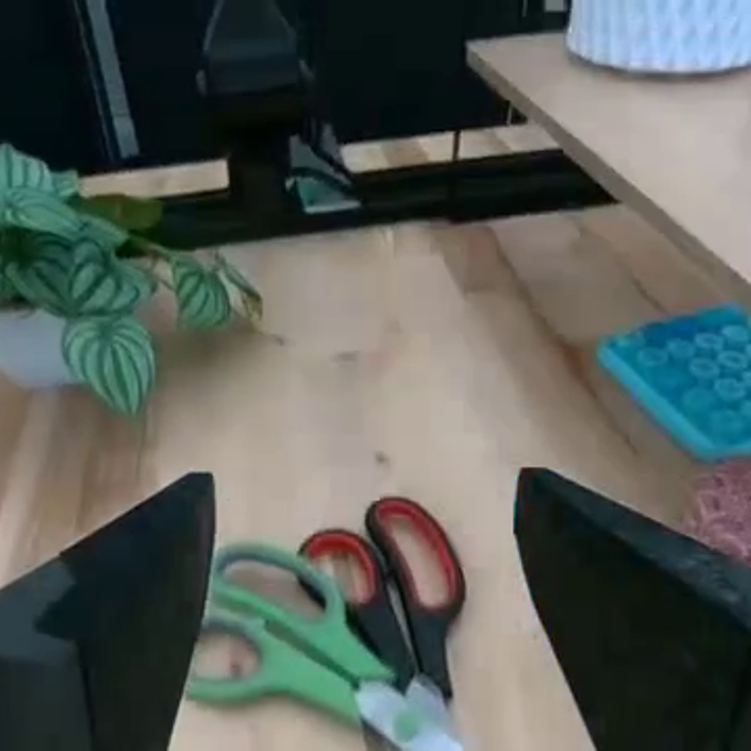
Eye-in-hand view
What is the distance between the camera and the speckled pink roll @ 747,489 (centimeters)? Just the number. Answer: 29.9
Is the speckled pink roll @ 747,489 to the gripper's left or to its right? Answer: right
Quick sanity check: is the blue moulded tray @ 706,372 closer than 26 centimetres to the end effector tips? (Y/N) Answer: N
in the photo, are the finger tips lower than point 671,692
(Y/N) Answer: N
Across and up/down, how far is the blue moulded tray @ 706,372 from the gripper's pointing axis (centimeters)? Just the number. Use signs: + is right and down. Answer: [22.2, 7.4]
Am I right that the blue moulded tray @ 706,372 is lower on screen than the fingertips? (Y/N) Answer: N
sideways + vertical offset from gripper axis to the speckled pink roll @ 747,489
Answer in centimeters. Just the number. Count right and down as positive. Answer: [19.0, 9.4]
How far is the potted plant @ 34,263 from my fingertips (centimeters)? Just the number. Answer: 32.9
